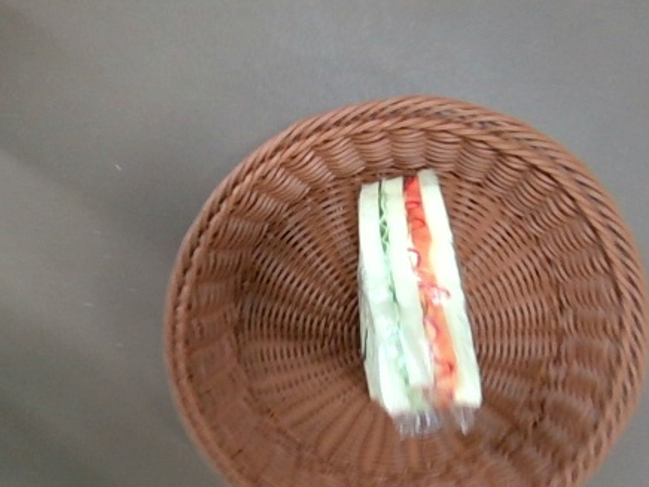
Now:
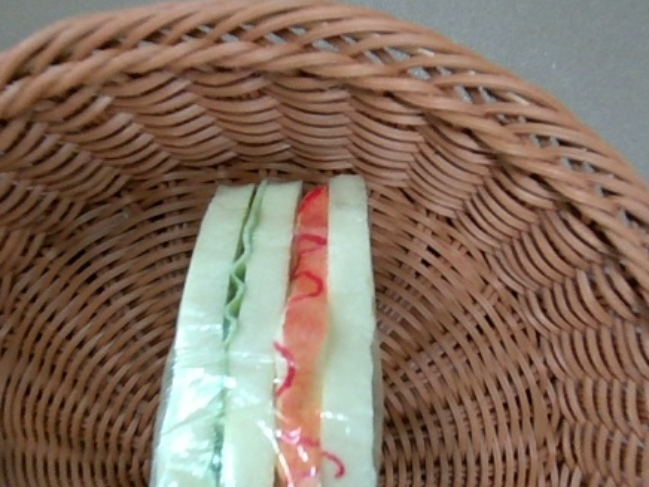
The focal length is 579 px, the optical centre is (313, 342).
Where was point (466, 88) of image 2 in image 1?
[479, 122]
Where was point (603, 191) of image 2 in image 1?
[549, 158]
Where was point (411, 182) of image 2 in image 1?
[456, 167]
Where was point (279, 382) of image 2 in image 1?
[414, 263]
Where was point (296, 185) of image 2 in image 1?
[400, 178]
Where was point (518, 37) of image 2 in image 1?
[502, 83]
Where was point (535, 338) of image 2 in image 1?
[535, 240]
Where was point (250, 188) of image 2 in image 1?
[377, 183]
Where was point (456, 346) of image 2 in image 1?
[492, 249]
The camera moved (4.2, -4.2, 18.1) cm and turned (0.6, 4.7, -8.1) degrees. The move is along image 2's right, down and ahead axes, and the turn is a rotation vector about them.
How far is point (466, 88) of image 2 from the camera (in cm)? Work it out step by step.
Same point in image 1: (479, 122)
Lens distortion: small
With the camera's turn undone = (479, 122) rotated by (-0.6, -4.7, 8.1) degrees = (456, 155)
Parallax in y = 155 - 88 = 67 px
Pixels from centre = 155 - 342 = -187 px
Depth = (focal length * move down - pixels from centre * move ahead) / parallax = (579 * (-4.2) - (-187) * 18.1) / 67 = (-2431.8 - (-3384.7)) / 67 = 952.9 / 67 = 14.2 cm
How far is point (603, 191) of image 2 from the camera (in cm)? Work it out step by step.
Same point in image 1: (549, 158)
Lens distortion: small
With the camera's turn undone = (549, 158) rotated by (-0.6, -4.7, 8.1) degrees = (517, 201)
Parallax in x = 517 - 603 = -86 px
Pixels from centre = 517 - 313 = 204 px
Depth = (focal length * move right - pixels from centre * move ahead) / parallax = (579 * 4.2 - 204 * 18.1) / (-86) = (2431.8 - 3692.4) / (-86) = -1260.6 / (-86) = 14.7 cm
